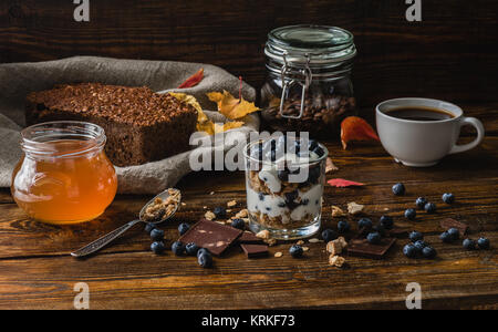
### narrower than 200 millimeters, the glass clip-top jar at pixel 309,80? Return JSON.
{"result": true}

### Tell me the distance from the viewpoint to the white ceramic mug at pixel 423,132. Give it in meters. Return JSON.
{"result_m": 1.004}

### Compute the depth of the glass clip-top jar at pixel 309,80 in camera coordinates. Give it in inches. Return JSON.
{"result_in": 41.9}

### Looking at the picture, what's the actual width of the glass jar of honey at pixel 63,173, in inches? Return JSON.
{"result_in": 3.9}

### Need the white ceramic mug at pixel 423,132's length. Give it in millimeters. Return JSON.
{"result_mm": 116}

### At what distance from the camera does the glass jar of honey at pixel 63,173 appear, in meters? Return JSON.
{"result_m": 0.889}

